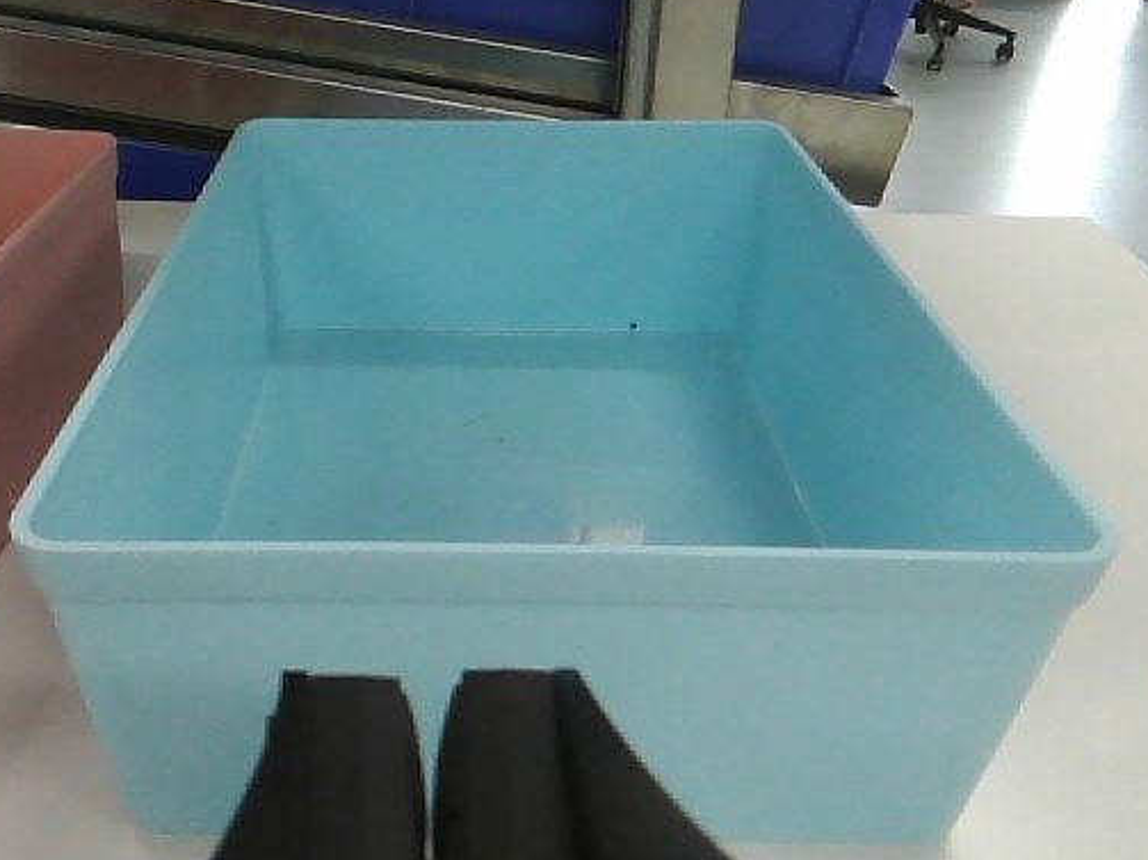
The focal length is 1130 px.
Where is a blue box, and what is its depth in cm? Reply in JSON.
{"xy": [583, 621], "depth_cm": 25.4}
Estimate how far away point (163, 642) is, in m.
0.257
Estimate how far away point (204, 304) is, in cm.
39.9
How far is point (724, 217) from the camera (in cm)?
50.7
